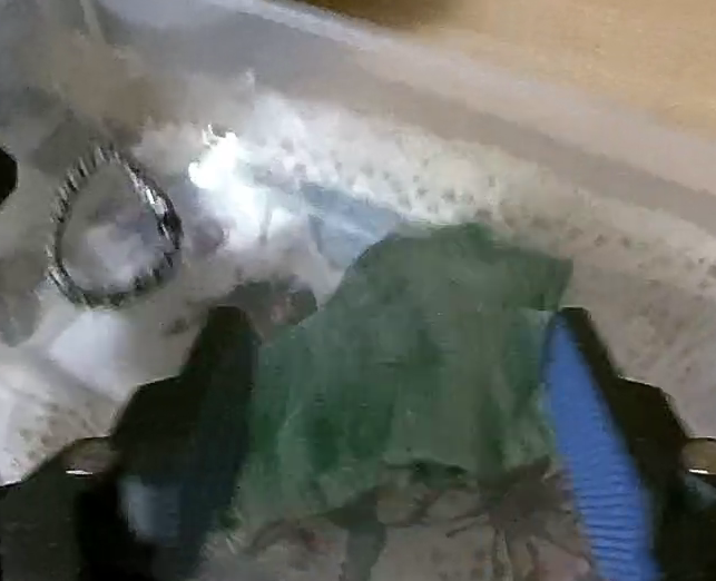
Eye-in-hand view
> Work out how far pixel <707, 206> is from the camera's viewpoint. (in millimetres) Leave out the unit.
159
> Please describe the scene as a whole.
A two-jaw gripper is positioned around a piece of green, cloth-like material above a pale, speckled surface. A dark and silvery ring-shaped object lies to the left, near a bright, shiny patch. A light brown surface is visible beyond a pale edge at the upper right.
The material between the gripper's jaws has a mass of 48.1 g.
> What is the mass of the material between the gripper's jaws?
The material has a mass of 48.1 g.
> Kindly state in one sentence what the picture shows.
The picture shows a gripper with a piece of green, cloth-like material between its jaws, and a ring-shaped object lying to the left.
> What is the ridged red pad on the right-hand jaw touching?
The ridged pad on the right-hand jaw is blue rather than red, and it appears to be touching the material between the jaws.
